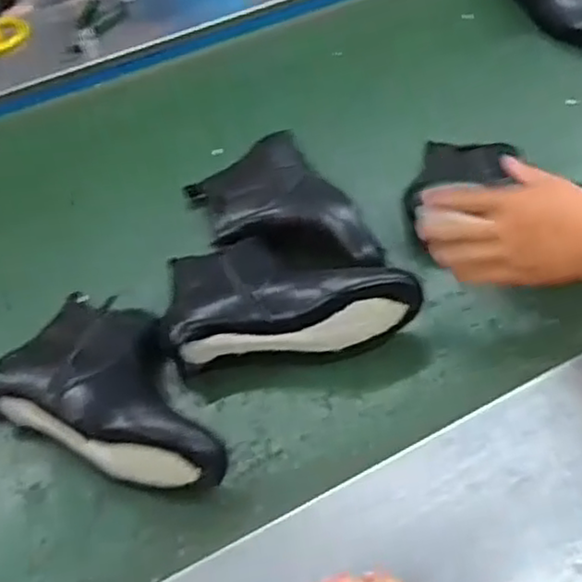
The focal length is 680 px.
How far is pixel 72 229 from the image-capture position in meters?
1.001

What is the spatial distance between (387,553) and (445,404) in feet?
0.509

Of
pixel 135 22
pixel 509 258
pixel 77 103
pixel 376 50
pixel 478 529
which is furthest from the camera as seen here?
pixel 135 22

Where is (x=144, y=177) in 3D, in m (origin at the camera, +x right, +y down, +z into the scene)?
(-0.206, -0.161, 0.975)

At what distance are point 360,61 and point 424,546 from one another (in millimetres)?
749

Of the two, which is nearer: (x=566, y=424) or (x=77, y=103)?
(x=566, y=424)

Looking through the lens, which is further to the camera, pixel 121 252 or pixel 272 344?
pixel 121 252

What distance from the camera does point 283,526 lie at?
1.809 feet

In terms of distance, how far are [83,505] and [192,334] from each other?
0.179 metres

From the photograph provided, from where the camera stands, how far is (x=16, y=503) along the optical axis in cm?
65.5

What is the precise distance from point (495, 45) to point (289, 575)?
2.634 ft

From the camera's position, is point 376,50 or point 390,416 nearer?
point 390,416

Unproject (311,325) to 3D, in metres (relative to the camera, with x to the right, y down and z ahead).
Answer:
(0.021, 0.033, 0.658)

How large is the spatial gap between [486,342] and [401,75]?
1.672 ft

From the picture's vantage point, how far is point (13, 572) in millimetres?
617

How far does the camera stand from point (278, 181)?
778 mm

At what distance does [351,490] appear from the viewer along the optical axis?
0.557 metres

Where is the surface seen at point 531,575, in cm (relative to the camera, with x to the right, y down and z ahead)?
(18.3, 21.5, 51.0)

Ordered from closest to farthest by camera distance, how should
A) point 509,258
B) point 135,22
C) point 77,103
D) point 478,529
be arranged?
point 478,529 < point 509,258 < point 77,103 < point 135,22

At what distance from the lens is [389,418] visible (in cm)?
64.1

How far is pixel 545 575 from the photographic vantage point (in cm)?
50.8

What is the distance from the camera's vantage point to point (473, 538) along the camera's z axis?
1.746 feet

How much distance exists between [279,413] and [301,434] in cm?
3.3
